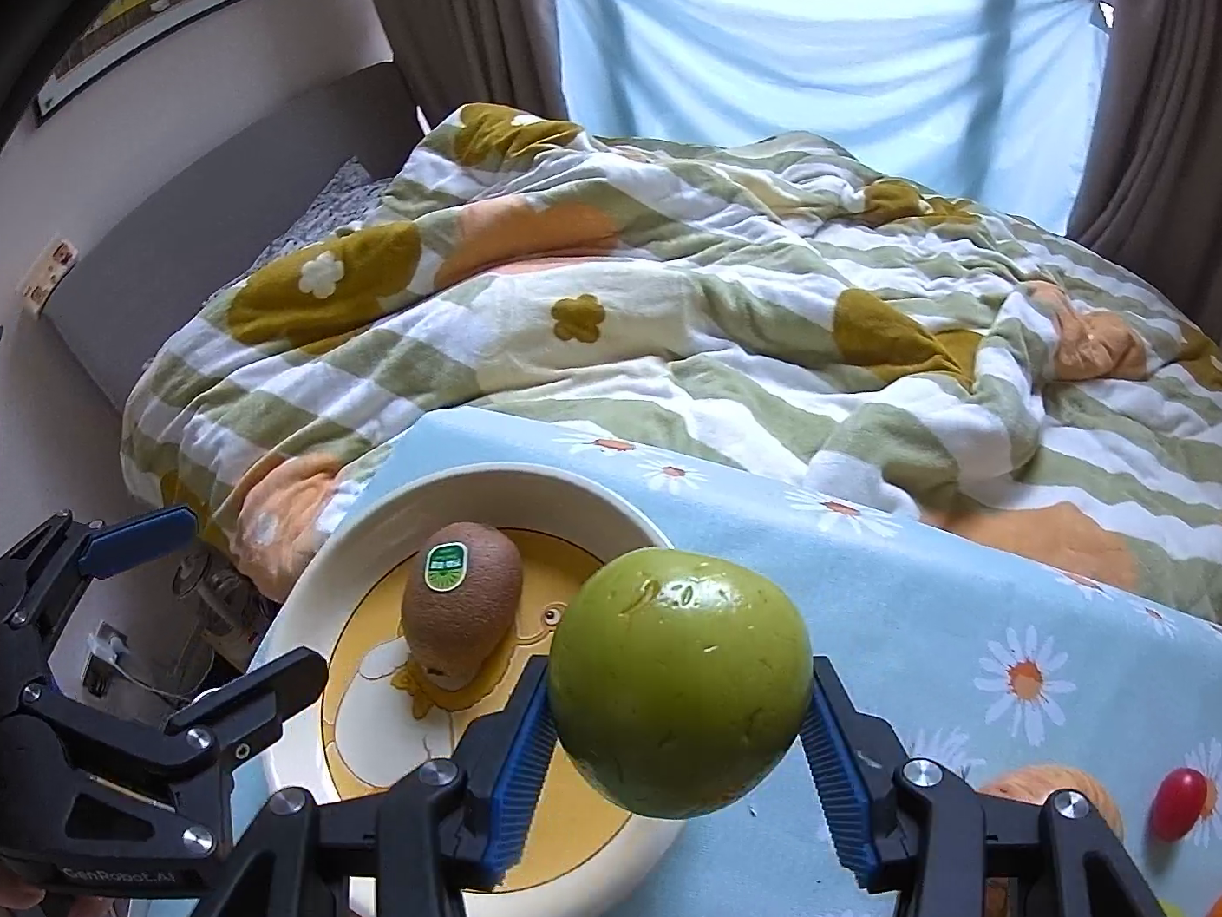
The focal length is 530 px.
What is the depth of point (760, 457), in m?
0.458
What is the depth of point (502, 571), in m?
0.204
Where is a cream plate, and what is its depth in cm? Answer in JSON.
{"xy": [589, 853], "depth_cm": 16.7}
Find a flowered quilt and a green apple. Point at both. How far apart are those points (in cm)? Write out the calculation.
Flowered quilt: pixel (777, 309), depth ≈ 56.4 cm
Green apple: pixel (681, 664), depth ≈ 8.9 cm
Offset in the image plane ≈ 30.4 cm
Depth offset = 56.4 - 8.9 = 47.5 cm
Straight-line distance = √(offset in the image plane² + depth offset²) = √(30.4² + 47.5²) = 56.4 cm
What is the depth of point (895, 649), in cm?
21.0
